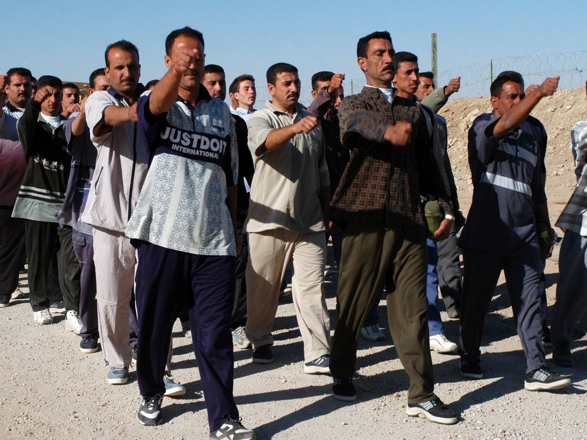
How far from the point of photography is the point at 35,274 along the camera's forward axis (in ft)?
22.5

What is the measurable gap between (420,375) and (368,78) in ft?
6.13

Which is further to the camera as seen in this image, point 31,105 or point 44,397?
point 31,105

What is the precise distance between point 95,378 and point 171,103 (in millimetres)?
2461

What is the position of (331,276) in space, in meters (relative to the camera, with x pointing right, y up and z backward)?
(0.48, -0.71, -9.01)

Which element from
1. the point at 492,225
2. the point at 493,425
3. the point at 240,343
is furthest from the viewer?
the point at 240,343

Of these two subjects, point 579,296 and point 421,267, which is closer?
point 421,267

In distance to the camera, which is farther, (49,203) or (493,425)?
(49,203)

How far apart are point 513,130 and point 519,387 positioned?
1.75 meters

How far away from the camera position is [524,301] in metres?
4.84

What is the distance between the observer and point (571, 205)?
5.30 metres

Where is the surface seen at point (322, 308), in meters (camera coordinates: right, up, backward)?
(0.21, -0.64, -5.17)

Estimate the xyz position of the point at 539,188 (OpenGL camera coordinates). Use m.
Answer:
(1.76, 0.23, -5.07)

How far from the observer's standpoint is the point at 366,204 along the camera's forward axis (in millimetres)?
4359

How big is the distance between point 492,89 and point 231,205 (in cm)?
219

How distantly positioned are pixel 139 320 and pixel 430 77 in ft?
14.6

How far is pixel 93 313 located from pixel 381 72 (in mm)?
3036

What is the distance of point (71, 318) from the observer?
6538 millimetres

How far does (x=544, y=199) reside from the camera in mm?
5153

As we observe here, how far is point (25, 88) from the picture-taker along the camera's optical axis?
711 cm

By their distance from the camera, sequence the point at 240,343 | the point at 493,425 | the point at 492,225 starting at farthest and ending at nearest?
the point at 240,343, the point at 492,225, the point at 493,425

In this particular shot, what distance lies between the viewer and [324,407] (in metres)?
4.51

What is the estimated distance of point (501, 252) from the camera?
16.0 ft
